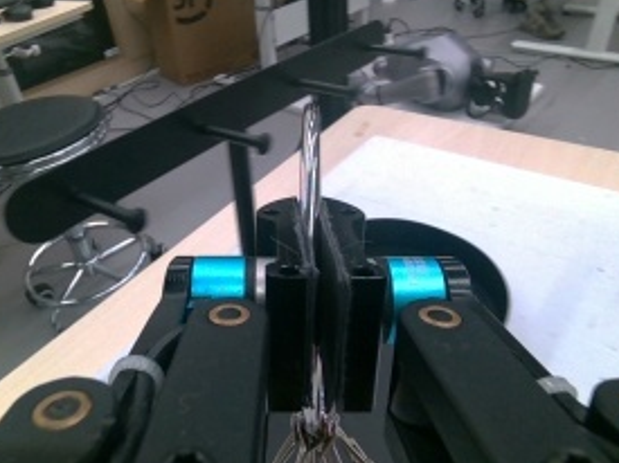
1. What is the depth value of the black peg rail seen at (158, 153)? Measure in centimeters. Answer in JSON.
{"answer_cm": 20}
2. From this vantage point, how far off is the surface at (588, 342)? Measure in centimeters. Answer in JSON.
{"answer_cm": 34}
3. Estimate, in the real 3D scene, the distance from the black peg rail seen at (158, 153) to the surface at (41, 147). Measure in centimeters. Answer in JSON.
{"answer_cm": 82}
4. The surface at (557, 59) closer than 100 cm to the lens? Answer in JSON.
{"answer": false}
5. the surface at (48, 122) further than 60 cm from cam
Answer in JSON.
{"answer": true}
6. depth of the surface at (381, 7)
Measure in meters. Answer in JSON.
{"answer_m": 3.23}
